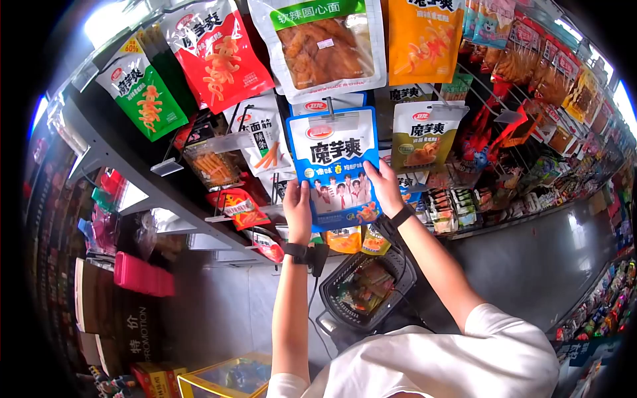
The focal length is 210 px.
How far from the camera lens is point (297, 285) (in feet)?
1.149

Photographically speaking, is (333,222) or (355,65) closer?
(355,65)

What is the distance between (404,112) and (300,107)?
227mm

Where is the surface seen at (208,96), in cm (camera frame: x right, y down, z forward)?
(-25.2, -21.8, 29.1)

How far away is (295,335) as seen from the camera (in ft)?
0.980

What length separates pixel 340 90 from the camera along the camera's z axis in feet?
1.033

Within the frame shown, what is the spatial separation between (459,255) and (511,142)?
1.073 metres

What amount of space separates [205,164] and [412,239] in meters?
0.570

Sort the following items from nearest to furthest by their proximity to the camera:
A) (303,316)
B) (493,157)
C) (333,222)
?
(303,316) < (333,222) < (493,157)

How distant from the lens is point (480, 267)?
4.388 ft

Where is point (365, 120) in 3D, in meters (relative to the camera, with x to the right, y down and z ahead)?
(0.053, -0.171, 0.367)

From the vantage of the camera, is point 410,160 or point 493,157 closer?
point 410,160

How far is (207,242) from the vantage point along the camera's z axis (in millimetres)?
1151

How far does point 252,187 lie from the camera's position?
2.417ft

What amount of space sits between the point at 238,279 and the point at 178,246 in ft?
2.708

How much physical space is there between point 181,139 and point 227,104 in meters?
0.222

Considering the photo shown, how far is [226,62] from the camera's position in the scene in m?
0.245

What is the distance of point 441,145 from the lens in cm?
46.3

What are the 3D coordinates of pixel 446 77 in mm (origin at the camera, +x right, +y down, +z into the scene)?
(223, -271, 311)

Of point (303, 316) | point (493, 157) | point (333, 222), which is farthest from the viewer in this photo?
point (493, 157)

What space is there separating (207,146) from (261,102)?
19.5 cm

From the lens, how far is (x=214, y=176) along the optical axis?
1.742ft

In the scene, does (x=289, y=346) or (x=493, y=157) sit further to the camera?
(x=493, y=157)
